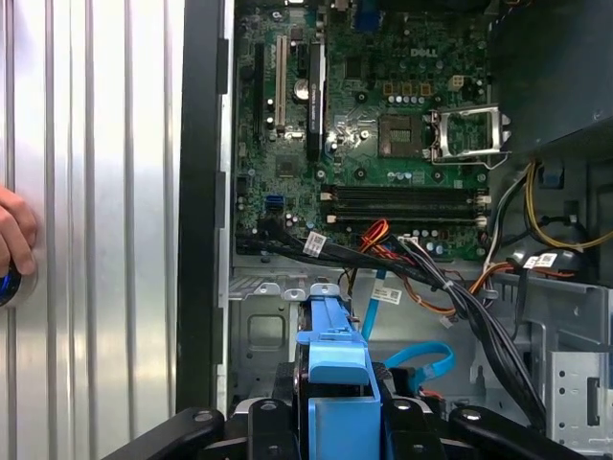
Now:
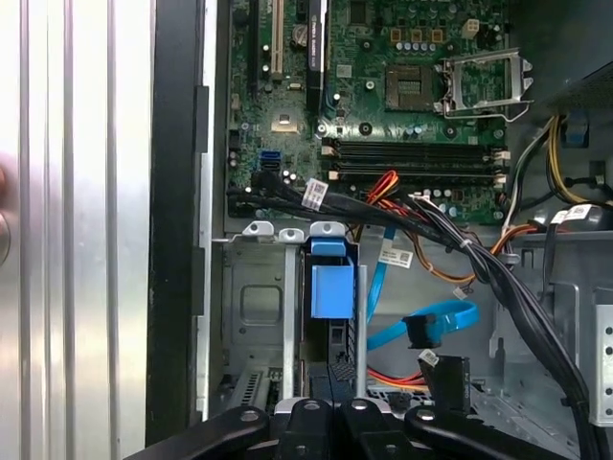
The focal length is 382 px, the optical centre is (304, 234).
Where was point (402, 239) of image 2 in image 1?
[393, 277]
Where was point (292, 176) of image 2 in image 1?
[294, 219]
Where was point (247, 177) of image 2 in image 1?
[253, 219]
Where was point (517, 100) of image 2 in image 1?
[497, 150]
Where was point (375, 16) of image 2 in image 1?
[370, 71]
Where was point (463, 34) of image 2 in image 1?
[449, 87]
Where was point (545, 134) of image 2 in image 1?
[523, 179]
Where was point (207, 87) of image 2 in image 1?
[223, 172]
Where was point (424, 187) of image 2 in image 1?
[413, 227]
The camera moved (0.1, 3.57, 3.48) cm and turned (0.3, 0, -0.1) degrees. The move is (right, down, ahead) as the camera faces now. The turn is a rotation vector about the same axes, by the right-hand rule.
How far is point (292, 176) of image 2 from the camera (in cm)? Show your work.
In image 1: (294, 219)
Lens distortion: small
With the camera's turn undone = (294, 219) rotated by (-0.3, 0, 0.1) degrees = (294, 221)
Parallax in y = 221 - 176 = 45 px
Pixels from centre = 221 - 234 = -13 px
Depth = (focal length × move down - pixels from centre × move ahead) / parallax = (382 × 3.57 - (-13) × 3.48) / 45 = (1363.74 - (-45.24)) / 45 = 1408.98 / 45 = 31.3 cm
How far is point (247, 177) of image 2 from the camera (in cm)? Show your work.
In image 1: (253, 219)
Lens distortion: small
With the camera's turn undone = (253, 219) rotated by (-0.3, 0, 0.1) degrees = (253, 221)
Parallax in y = 221 - 177 = 44 px
Pixels from centre = 221 - 234 = -13 px
Depth = (focal length × move down - pixels from centre × move ahead) / parallax = (382 × 3.57 - (-13) × 3.48) / 44 = (1363.74 - (-45.24)) / 44 = 1408.98 / 44 = 32.0 cm
